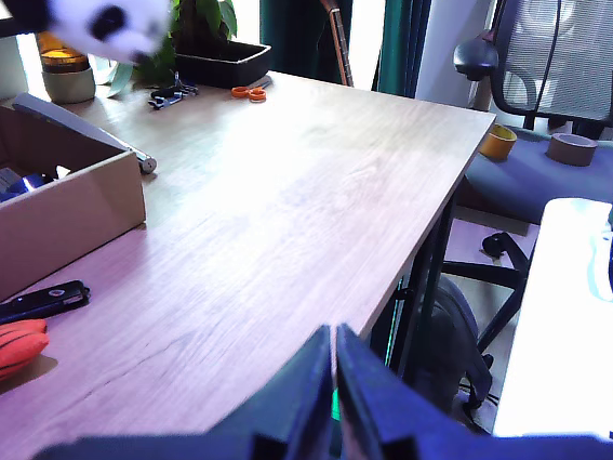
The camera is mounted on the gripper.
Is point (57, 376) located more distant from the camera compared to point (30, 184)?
no
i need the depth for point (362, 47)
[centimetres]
144.5
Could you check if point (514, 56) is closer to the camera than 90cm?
no
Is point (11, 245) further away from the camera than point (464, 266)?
no
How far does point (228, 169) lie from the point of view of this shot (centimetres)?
52.9
